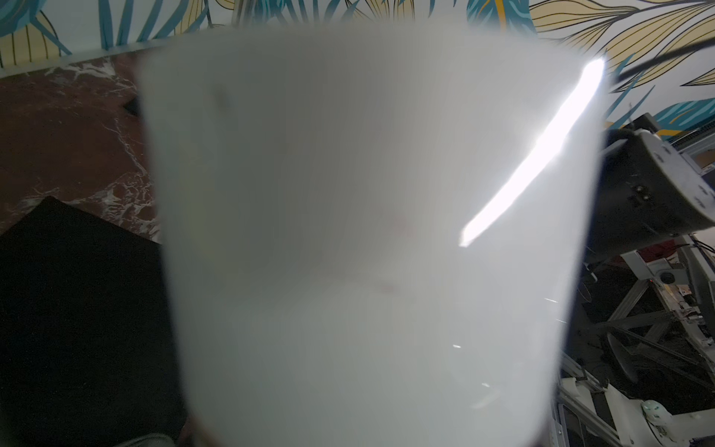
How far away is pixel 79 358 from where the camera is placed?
0.264 meters

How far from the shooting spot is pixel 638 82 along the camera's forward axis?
0.525 metres

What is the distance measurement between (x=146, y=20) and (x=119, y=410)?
64.0 cm

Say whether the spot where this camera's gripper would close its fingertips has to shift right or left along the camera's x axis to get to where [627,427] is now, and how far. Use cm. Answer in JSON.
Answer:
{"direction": "right", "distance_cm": 77.8}

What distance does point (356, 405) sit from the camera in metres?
0.067

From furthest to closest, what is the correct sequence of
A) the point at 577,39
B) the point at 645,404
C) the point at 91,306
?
the point at 645,404
the point at 577,39
the point at 91,306

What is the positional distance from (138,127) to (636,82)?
965 millimetres

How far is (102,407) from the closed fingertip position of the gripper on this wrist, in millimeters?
338

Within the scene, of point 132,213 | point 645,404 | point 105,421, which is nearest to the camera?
point 105,421

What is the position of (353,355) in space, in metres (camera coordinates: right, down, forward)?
(-0.001, 0.034, 0.069)

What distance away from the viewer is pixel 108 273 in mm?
304

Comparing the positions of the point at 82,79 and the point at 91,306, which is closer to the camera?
the point at 91,306

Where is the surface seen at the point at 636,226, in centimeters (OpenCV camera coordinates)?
(16.4, 0.2, 14.6)

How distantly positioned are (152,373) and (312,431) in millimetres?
335

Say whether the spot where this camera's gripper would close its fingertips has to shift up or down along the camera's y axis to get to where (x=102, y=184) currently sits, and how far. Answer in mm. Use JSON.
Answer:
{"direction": "up", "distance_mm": 100}

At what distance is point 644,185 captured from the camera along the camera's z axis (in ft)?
0.453

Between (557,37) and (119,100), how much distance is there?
0.842m

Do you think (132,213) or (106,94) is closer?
(132,213)

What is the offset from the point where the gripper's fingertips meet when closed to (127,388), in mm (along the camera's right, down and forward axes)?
(-251, 120, 179)

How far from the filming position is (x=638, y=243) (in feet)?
0.500

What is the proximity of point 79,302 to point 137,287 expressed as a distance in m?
0.050

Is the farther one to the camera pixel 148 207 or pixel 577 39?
pixel 577 39

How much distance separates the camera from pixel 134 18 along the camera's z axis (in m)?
0.482

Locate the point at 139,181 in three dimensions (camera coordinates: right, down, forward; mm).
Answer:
(-328, -58, 377)

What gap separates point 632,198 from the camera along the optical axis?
0.144 metres

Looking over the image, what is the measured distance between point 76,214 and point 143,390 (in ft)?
0.719

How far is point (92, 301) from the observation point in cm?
28.6
